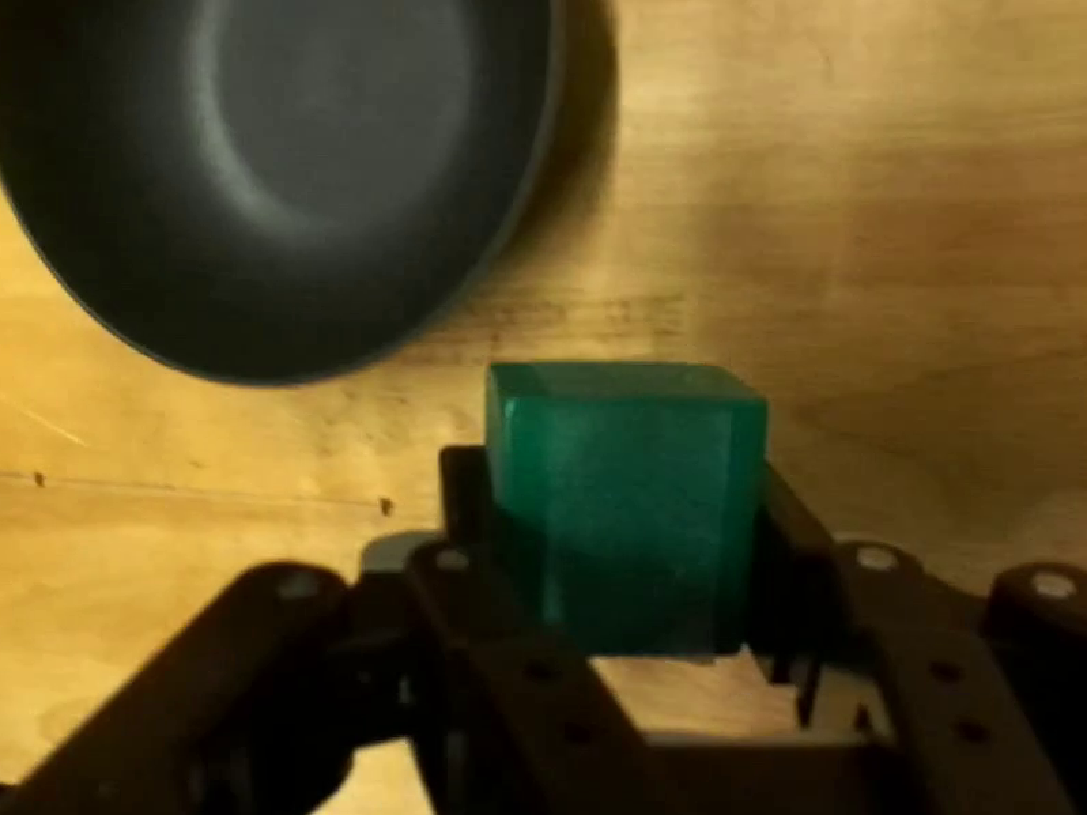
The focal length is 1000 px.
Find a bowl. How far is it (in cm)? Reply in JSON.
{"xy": [289, 302], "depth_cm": 32.8}
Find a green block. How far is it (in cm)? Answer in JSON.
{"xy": [626, 497], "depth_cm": 14.2}
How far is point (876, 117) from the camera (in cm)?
26.8
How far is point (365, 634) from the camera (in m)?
0.117
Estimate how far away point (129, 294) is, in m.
0.320
